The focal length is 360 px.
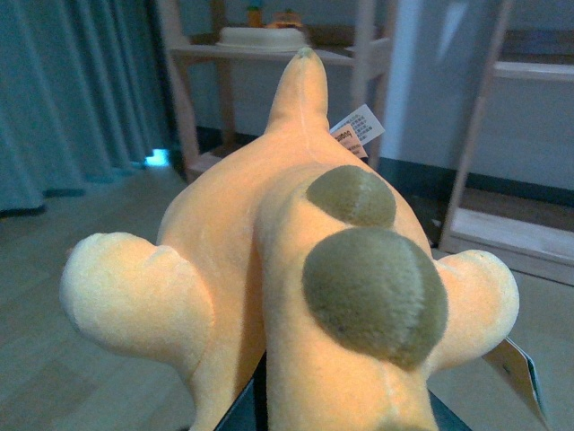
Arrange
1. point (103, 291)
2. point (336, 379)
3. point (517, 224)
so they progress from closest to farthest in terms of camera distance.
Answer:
point (336, 379)
point (103, 291)
point (517, 224)

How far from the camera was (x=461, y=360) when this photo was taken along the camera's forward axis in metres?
0.14

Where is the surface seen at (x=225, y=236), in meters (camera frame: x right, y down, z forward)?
(-0.021, 0.006, 0.125)

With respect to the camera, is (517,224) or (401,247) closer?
(401,247)

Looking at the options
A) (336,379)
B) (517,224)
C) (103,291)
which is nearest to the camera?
(336,379)

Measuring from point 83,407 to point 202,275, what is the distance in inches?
27.19

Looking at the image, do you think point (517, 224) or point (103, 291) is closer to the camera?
point (103, 291)

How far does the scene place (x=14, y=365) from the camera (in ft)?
2.33

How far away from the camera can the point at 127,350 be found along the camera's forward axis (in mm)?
121

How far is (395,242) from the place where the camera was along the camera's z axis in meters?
0.06

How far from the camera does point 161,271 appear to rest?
0.12 m

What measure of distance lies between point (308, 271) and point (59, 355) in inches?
33.65

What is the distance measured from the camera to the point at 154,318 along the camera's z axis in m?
0.12

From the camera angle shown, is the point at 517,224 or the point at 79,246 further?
the point at 517,224

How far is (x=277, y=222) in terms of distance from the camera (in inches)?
3.34

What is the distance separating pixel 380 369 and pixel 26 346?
0.92 m

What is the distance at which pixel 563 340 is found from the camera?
2.387 ft

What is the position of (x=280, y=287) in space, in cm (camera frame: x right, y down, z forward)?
(-0.1, 1.3, 6.9)

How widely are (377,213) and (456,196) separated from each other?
979 mm

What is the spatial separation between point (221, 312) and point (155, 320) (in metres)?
0.02

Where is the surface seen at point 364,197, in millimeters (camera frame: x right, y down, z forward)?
(16, -5, 74)

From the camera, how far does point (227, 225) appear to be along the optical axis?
12.7 cm
